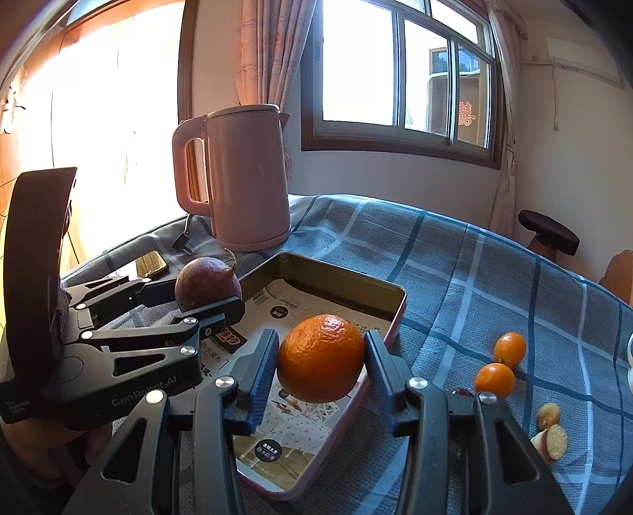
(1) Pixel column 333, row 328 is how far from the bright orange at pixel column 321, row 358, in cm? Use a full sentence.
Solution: The bright orange at pixel column 321, row 358 and pixel column 333, row 328 are 1.6 centimeters apart.
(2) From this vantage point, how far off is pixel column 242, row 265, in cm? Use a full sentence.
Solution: Pixel column 242, row 265 sits 33.7 centimeters from the camera.
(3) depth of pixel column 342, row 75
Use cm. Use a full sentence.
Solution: Along the camera's viewing axis, pixel column 342, row 75 is 96.5 centimeters out.
